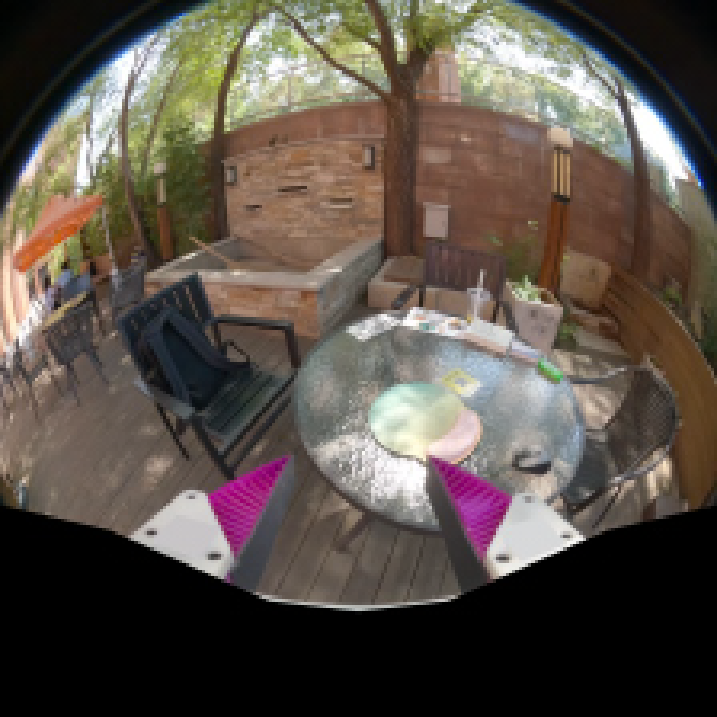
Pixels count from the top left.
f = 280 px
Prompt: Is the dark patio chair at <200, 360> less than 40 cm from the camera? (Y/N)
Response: N

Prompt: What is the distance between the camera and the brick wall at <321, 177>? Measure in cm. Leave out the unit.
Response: 311

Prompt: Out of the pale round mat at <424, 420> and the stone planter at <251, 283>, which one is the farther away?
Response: stone planter

